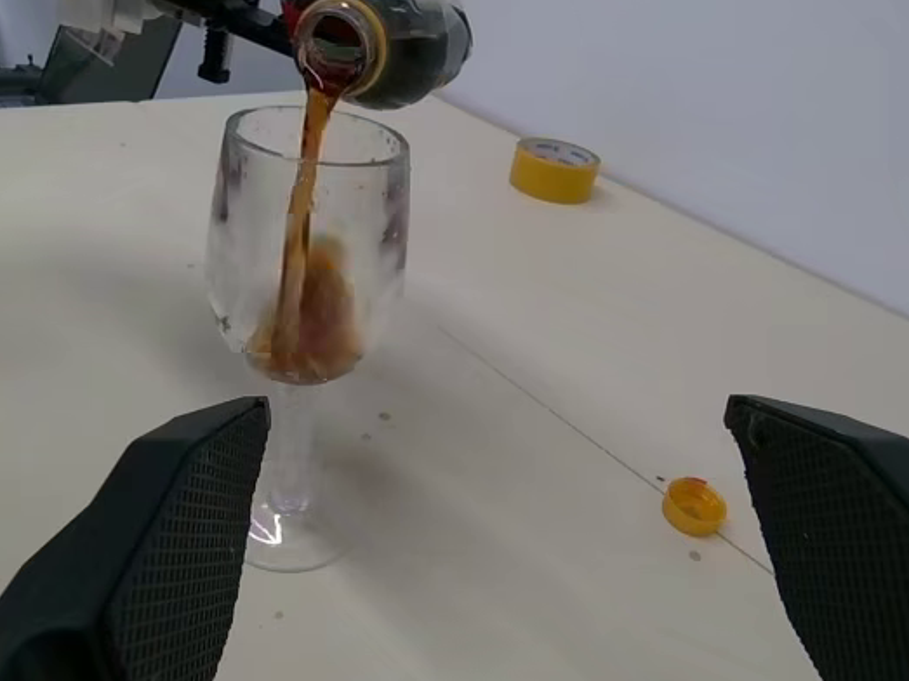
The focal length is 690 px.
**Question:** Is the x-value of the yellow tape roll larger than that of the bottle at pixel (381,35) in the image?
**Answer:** yes

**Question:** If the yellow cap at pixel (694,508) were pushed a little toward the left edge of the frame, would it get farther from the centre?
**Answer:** no

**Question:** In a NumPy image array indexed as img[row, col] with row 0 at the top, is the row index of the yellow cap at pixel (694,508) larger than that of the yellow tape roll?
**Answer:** yes

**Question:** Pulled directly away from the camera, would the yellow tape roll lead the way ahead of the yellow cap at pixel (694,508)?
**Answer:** yes

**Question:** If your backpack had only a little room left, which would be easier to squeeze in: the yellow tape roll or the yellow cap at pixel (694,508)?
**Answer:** the yellow cap

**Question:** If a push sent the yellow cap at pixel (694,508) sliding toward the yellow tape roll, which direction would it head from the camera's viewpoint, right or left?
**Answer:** left

